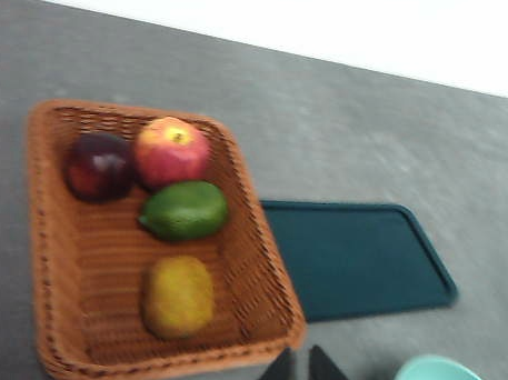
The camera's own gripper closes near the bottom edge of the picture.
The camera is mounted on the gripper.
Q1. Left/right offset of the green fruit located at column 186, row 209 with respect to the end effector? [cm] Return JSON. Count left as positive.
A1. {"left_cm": 10.7}

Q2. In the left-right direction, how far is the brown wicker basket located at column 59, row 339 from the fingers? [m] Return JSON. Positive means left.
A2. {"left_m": 0.161}

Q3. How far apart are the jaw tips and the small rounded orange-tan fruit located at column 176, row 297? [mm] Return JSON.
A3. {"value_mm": 291}

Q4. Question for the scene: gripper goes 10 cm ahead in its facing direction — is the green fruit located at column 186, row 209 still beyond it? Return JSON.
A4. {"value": true}

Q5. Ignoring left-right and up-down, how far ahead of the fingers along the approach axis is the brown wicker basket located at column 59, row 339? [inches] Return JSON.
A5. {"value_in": 7.2}

